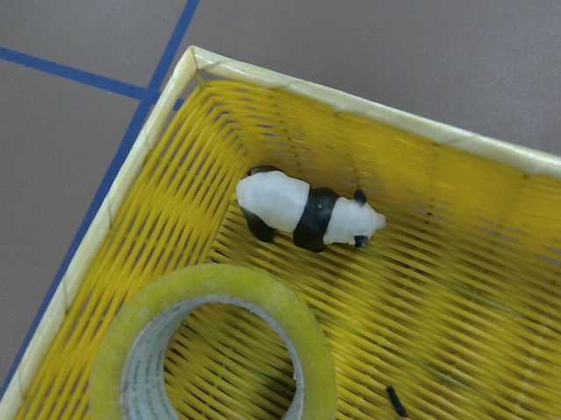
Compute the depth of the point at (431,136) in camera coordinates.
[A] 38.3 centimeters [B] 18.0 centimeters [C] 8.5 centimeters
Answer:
B
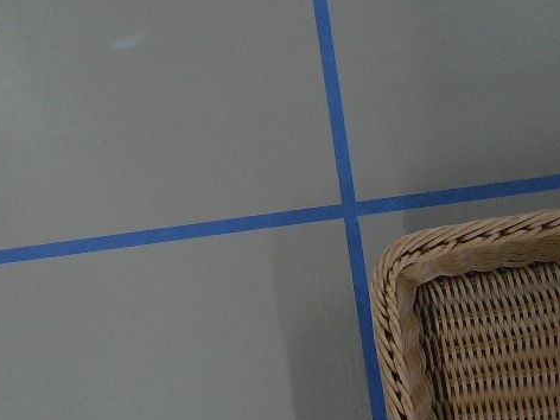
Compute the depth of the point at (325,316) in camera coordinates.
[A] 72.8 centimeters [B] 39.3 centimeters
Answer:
B
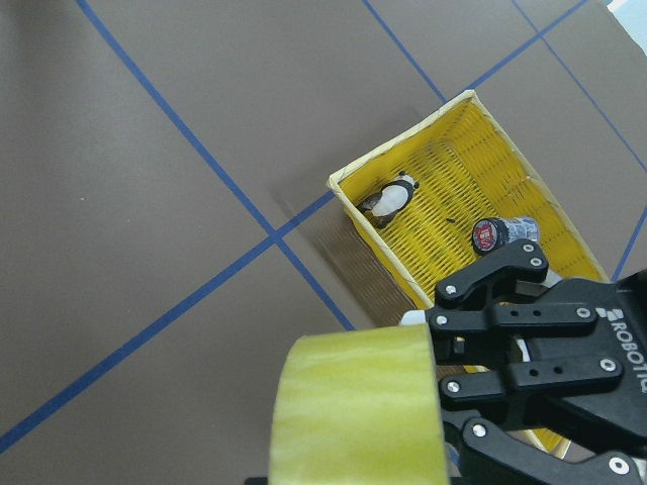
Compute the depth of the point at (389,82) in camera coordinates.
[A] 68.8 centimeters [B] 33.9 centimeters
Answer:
A
